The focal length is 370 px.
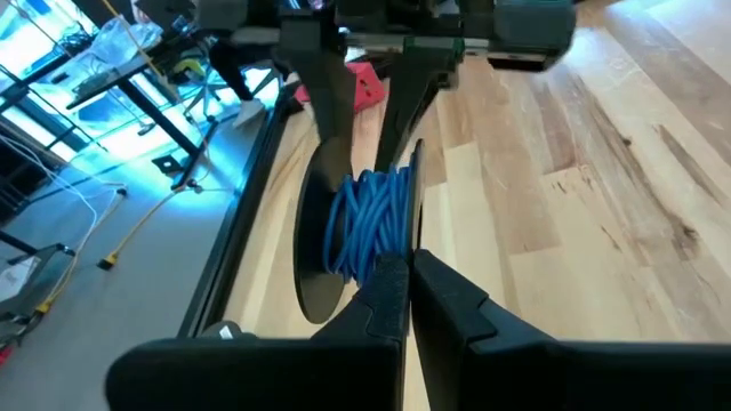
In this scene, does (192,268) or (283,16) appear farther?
(192,268)

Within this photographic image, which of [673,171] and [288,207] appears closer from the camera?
[673,171]

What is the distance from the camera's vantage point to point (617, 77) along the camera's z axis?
0.397 meters

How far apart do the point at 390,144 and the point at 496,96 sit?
0.335 m

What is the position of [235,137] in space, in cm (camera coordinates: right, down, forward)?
(-104.7, -56.6, 290.7)

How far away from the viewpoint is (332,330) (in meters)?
0.062

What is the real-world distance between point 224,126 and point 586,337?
3288 millimetres

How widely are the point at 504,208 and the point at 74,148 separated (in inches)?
200.93

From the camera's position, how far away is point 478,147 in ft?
1.384

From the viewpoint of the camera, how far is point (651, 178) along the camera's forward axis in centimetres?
30.8

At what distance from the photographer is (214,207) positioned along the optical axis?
235.7cm

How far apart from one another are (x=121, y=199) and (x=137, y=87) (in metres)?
1.042

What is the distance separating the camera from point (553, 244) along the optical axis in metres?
0.310

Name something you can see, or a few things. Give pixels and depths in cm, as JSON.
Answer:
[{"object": "spool", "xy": [347, 233], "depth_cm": 13.2}]

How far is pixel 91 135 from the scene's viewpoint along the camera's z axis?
158.09 inches

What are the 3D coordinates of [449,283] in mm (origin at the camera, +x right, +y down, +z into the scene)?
(18, 16, 82)

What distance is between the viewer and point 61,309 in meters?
2.358

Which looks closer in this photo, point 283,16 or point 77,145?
point 283,16
